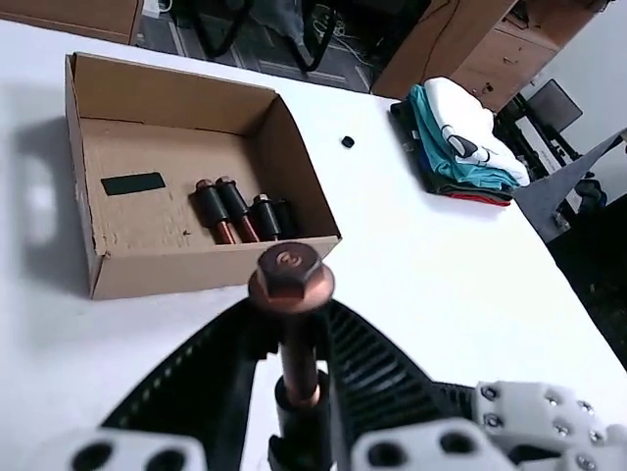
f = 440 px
**Seen from the camera, which is farther off, the point at (574, 372) or the copper bolt at (291, 281)?**
The point at (574, 372)

**Seen from the camera, which is farther off, the point at (581, 271) or the point at (479, 199)?**
The point at (581, 271)

**Seen from the camera, which is farther off, the point at (117, 363) or the point at (198, 199)?**
The point at (198, 199)

**Seen from the camera, which is farther off, the point at (508, 25) or the point at (177, 429)?**
The point at (508, 25)

**What's the 3D distance the point at (198, 199) to the copper bolt at (291, 281) in millimetres?**
315 mm

